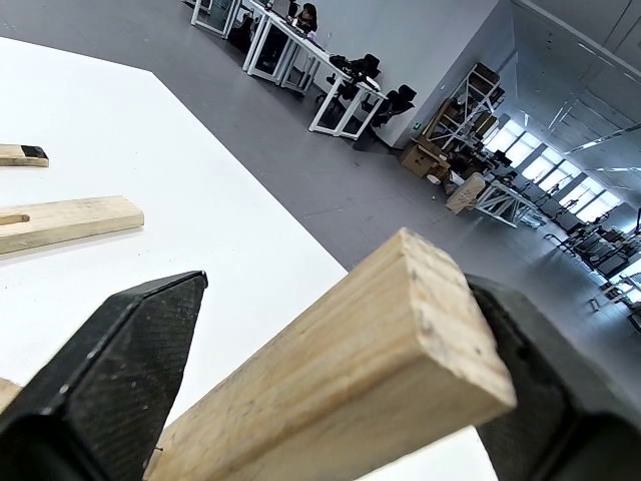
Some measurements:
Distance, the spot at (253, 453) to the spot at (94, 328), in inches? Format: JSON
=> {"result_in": 1.6}
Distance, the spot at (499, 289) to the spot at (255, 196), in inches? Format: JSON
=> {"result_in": 19.2}
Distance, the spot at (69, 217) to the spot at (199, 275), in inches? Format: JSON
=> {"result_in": 9.9}
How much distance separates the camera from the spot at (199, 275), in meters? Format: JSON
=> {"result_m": 0.094}
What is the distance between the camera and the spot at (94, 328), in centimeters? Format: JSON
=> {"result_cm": 5.9}
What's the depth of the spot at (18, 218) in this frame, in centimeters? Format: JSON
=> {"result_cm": 23.9}
